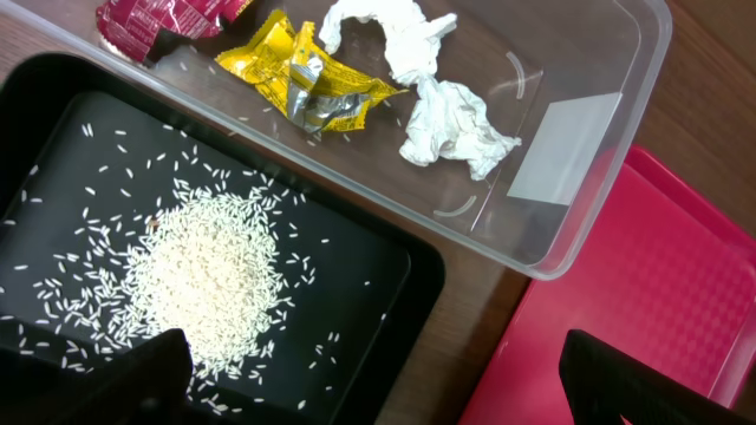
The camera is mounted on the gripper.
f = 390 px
* **tool tip to the black tray at column 62, row 95:** 24 cm.
* **in-hand camera vertical offset from the gripper's centerline to the red wrapper at column 132, row 19:** Up by 8 cm.
* **the yellow wrapper at column 321, row 92 vertical displacement from gripper boresight, wrist camera:** Up by 3 cm.
* **the yellow wrapper at column 321, row 92 depth (from camera):** 24 cm.
* **the red wrapper at column 132, row 19 horizontal offset from tool tip:** Left by 14 cm.
* **fingers to the red wrapper at column 132, row 19 forward along the approach axis:** 17 cm.
* **the yellow wrapper at column 321, row 92 lateral offset from the jaws:** Left by 4 cm.
